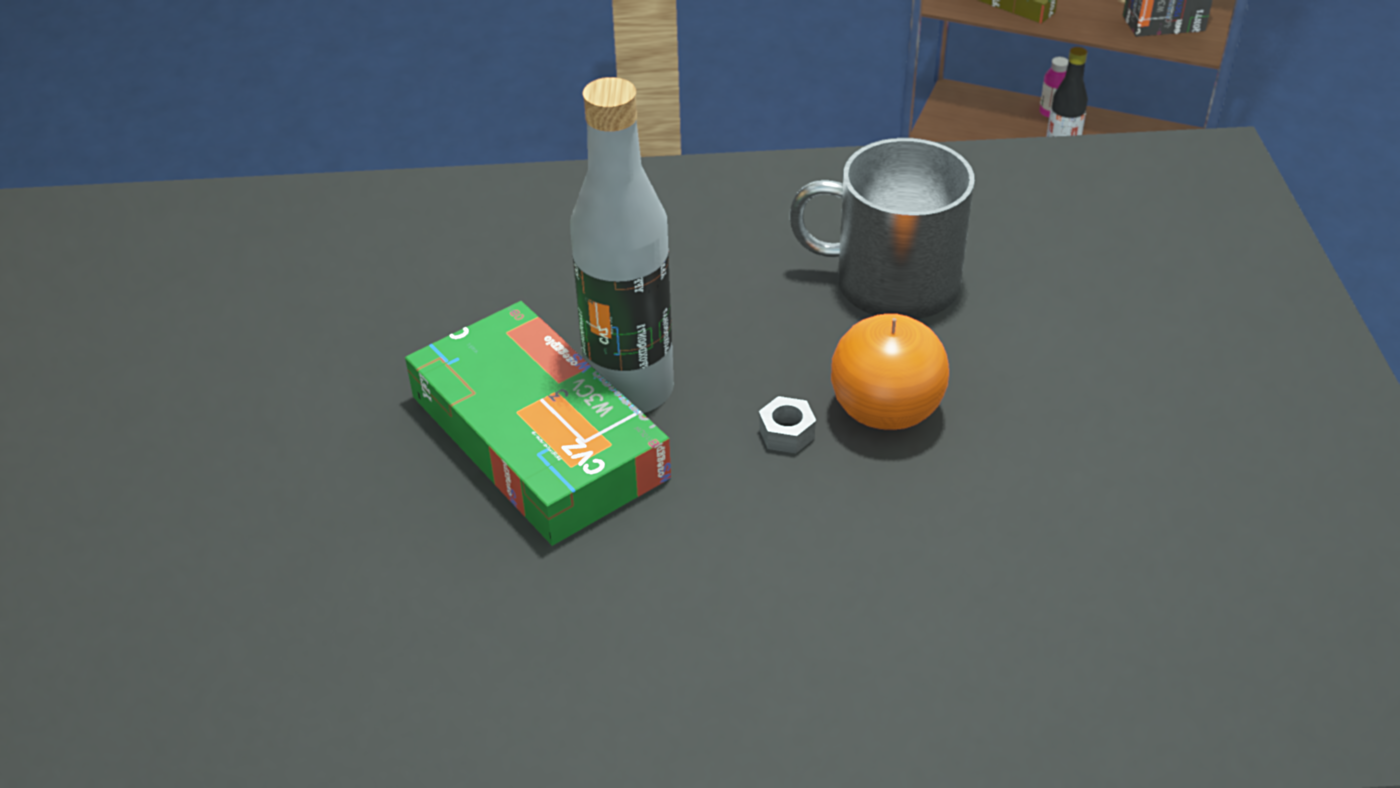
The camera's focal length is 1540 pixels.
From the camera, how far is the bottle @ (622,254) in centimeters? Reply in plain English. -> The depth is 93.1 centimeters.
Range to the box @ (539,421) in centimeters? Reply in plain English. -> That's 96.8 centimeters.
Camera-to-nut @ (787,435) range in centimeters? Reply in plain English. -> Somewhere near 98.6 centimeters.
